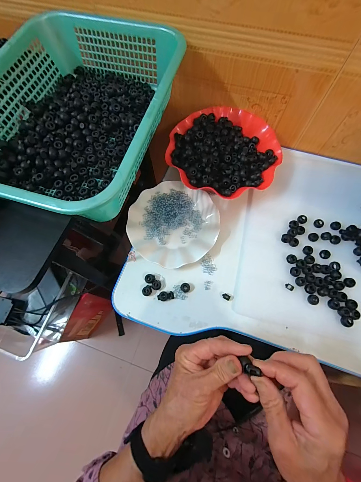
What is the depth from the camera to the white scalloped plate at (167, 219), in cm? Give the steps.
Edge pixels: (126, 226), (220, 225)
True span parallel to the image plane ≈ 19.2 cm
Span in pixels = √((220 - 126)² + (226 - 225)²) = 94 px
Focal length ≈ 220 px
Depth = focal length × true span / span in pixels = 220 × 19.2 / 94 = 44.9 cm
